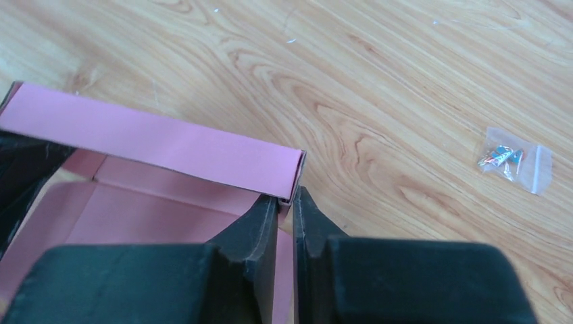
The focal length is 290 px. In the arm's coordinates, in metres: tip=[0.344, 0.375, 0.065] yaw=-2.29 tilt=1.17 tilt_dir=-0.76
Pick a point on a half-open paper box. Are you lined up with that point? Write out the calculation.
Half-open paper box: pixel (136, 142)
Going straight down, the gripper lands at: (271, 195)
Error right in the picture ≈ -0.056 m
Error up in the picture ≈ 0.016 m
Picture right, in the arm's axes = (cos(yaw), sin(yaw)) = (cos(-2.29), sin(-2.29)) = (-0.659, -0.752)
Picture up, in the arm's axes = (-sin(yaw), cos(yaw)) = (0.752, -0.659)
Move = error right × picture right + error up × picture up = -0.056 × (-0.659, -0.752) + 0.016 × (0.752, -0.659) = (0.049, 0.032) m
Target = tip + move = (0.344, 0.375) + (0.049, 0.032) = (0.393, 0.407) m
Distance to move = √(0.049² + 0.032²) = 0.059 m
Lined up (within 0.02 m)? 0.059 ≥ 0.02, so no
